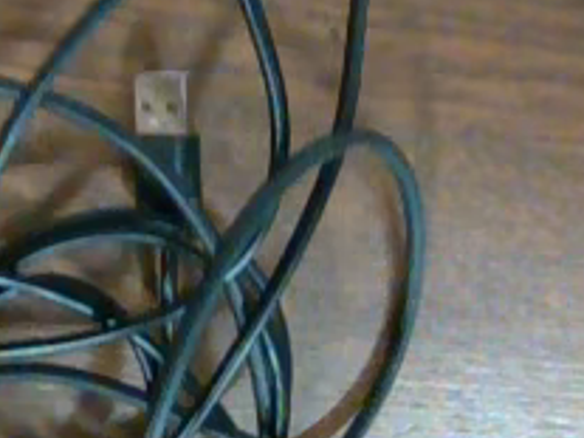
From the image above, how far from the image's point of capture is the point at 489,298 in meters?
0.240

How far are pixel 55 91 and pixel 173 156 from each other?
3.0cm

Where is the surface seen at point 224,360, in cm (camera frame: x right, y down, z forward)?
(-1.5, 3.1, 20.1)

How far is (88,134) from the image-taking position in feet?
0.627

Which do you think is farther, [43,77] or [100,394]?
[100,394]

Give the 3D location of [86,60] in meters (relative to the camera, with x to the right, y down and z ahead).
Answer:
(-0.043, -0.033, 0.187)

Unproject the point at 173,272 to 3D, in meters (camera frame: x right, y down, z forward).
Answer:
(-0.026, 0.012, 0.200)

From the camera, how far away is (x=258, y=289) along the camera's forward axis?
208mm

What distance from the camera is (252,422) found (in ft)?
0.724

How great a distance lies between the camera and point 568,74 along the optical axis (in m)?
0.234

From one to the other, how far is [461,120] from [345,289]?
0.047m

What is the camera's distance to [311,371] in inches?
8.84

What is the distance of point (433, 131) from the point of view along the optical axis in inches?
8.80

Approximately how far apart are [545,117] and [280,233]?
6.9 cm

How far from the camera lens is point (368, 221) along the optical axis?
0.728 ft

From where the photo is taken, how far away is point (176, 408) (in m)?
0.209

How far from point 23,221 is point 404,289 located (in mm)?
92

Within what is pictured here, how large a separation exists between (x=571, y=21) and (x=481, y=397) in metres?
0.092

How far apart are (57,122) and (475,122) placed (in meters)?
0.097
